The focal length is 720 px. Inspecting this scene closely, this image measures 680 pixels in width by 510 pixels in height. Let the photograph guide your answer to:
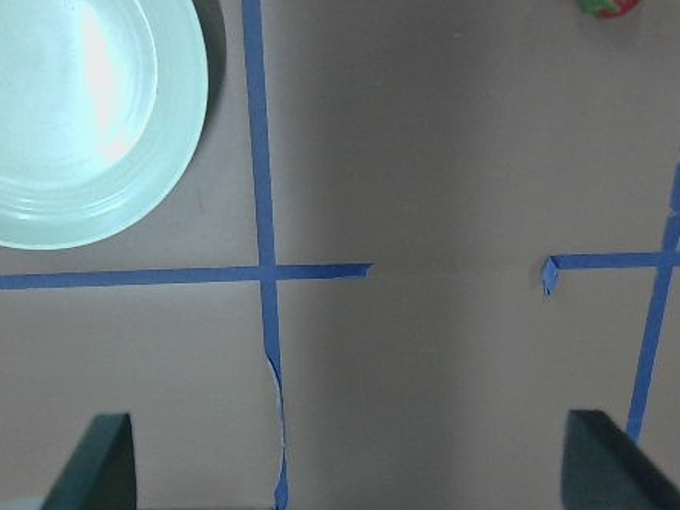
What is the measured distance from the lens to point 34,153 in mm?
388

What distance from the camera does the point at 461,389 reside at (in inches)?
18.67

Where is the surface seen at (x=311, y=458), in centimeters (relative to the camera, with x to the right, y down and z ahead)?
(-2.0, 14.1, 49.6)

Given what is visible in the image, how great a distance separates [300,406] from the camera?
1.563ft

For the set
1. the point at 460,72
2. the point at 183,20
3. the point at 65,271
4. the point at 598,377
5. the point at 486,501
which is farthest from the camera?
the point at 486,501

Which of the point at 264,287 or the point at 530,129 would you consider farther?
the point at 264,287

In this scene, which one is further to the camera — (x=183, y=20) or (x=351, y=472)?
(x=351, y=472)

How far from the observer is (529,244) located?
16.97 inches

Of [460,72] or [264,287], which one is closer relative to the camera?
[460,72]

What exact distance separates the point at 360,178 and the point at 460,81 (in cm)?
7.5

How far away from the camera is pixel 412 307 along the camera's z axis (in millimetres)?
446

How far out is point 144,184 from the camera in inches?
15.28

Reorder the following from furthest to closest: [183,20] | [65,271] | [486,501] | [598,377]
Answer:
[486,501]
[598,377]
[65,271]
[183,20]

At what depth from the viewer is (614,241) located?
1.418 feet

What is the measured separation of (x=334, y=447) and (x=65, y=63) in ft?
0.982

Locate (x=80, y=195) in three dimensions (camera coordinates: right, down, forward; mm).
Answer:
(-146, -34, 395)

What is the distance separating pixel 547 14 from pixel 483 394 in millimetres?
238

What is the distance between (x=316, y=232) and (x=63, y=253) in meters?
0.153

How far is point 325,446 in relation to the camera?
1.612ft

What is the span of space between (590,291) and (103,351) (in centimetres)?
30.7

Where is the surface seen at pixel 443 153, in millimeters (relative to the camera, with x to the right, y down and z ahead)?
(57, -57, 404)

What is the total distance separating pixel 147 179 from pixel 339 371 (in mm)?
175

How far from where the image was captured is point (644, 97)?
39.6 cm
